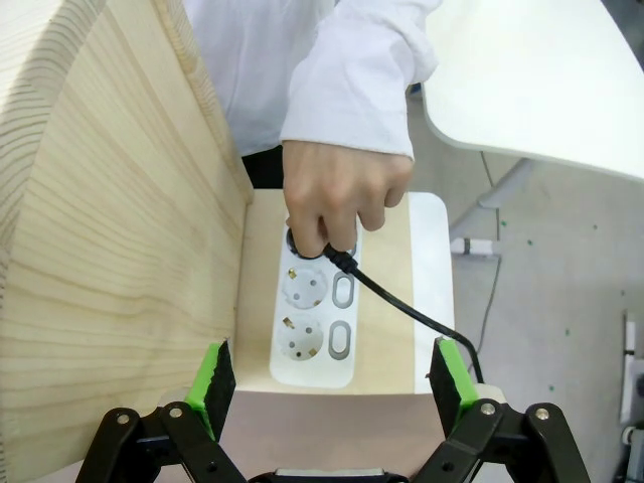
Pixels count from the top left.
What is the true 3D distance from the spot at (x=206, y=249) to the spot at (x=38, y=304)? ~16.2 centimetres
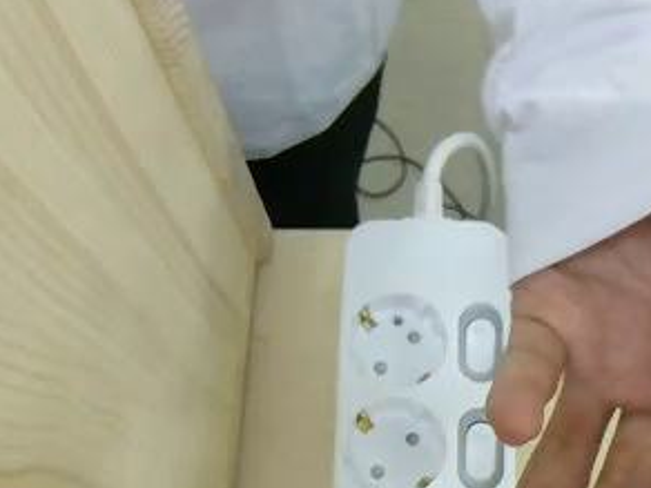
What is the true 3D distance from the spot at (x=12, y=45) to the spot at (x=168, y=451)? ~14.7 centimetres
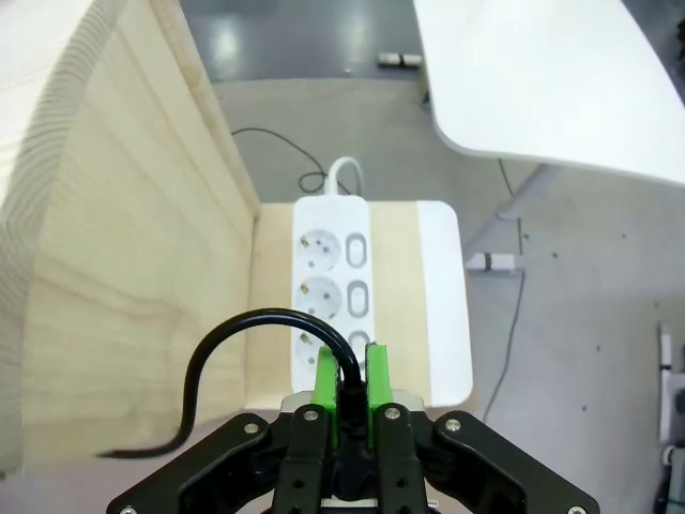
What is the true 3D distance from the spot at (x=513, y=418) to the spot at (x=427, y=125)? ~117.8 centimetres
